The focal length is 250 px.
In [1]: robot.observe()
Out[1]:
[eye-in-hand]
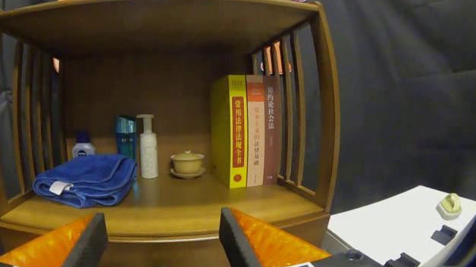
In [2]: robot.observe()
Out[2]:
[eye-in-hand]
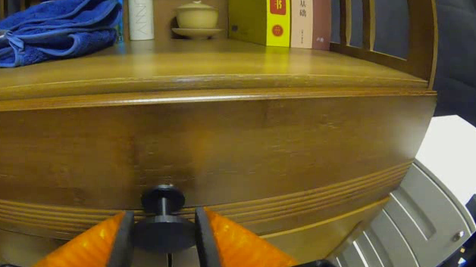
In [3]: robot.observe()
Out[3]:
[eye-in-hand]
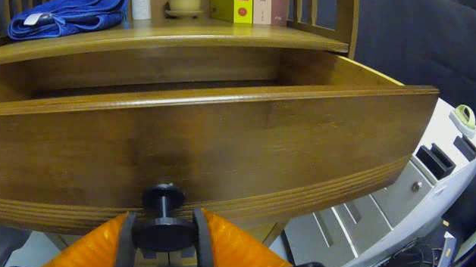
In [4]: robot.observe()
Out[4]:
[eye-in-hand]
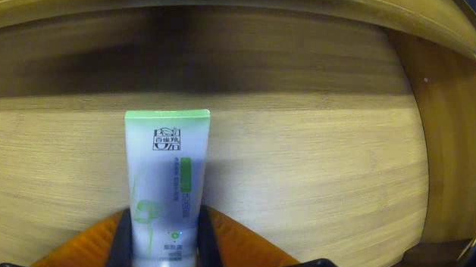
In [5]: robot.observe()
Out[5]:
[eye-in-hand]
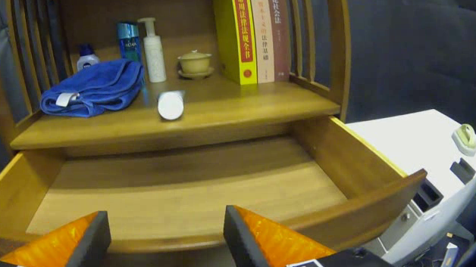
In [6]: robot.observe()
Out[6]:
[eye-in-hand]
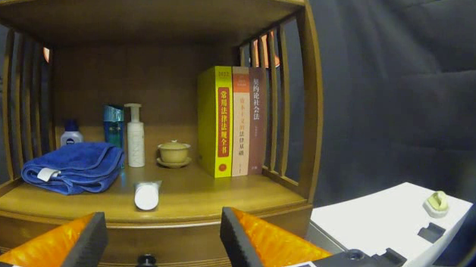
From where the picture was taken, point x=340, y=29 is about 1172 millimeters away.
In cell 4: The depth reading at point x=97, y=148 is 153 millimeters.
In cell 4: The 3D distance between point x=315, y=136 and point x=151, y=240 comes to 142 millimeters.
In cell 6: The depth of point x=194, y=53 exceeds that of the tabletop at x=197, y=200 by 273 millimeters.
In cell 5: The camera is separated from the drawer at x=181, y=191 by 408 millimeters.
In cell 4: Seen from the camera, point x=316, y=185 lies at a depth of 179 millimeters.
